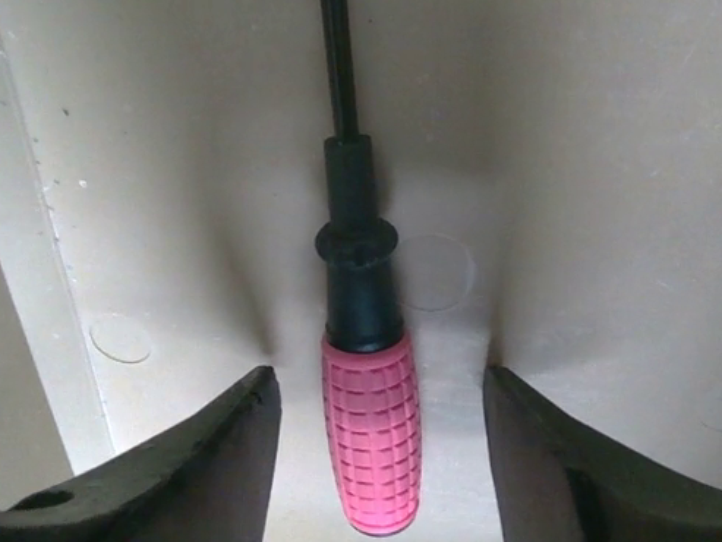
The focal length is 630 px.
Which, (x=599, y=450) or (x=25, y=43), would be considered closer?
(x=599, y=450)

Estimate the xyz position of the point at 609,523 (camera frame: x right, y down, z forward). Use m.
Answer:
(0.027, 0.027, 0.065)

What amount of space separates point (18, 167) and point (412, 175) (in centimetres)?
8.0

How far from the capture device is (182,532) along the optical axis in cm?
7.7

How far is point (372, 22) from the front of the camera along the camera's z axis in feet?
0.36

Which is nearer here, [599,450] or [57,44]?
[599,450]

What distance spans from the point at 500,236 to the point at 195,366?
0.270ft

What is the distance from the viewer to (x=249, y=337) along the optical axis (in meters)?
0.15

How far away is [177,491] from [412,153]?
74 millimetres

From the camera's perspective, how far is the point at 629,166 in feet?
0.38

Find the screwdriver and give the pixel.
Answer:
(369, 435)

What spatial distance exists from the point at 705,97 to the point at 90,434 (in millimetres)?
167

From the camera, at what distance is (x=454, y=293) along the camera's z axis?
0.449ft

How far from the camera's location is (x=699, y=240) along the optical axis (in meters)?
0.12

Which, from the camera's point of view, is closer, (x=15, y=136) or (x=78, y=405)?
(x=15, y=136)

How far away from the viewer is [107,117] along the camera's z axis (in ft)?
0.41

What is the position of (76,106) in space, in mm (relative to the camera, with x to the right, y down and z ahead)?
(-55, -32, 125)

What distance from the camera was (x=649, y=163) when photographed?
11.6 centimetres
